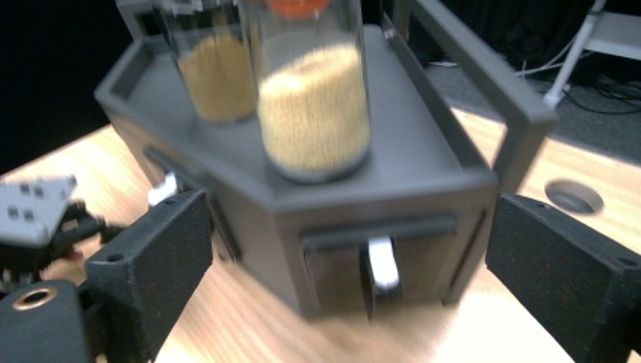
The spot at pixel [315, 327] nearer to the lens than the spot at pixel [587, 70]? Answer yes or no. yes
Report the point-to-point distance between the spot at pixel [315, 327] and the spot at pixel [43, 183]. Use a full sentence. The 3D distance between the spot at pixel [315, 327] and the spot at pixel [43, 183] comes to 19.5 cm.
what depth is the spot at pixel [229, 86] at
Use a full sentence. The range from the camera to the spot at pixel [229, 86] is 21.1 cm.
farther from camera: the spot at pixel [380, 235] than the spot at pixel [610, 29]? Answer yes or no. no
Depth reading at the spot at pixel [195, 23]? Use a full sentence. The camera's distance to the spot at pixel [195, 23] comes out to 18.5 cm.
how far between the spot at pixel [229, 86] and the spot at pixel [610, 29]
Use a full sentence. distance from the spot at pixel [229, 86] to the spot at pixel [610, 29] is roughly 177.4 cm
Estimate the distance from the camera to the spot at pixel [43, 183]. Use a full sentence. The z-distance from the camera to the spot at pixel [43, 183] is 19.9 cm.
How far off is the spot at pixel [195, 23] from the spot at pixel [380, 235]? Use a full sentence. From the spot at pixel [380, 235] to the spot at pixel [195, 23] it is 15.4 cm.
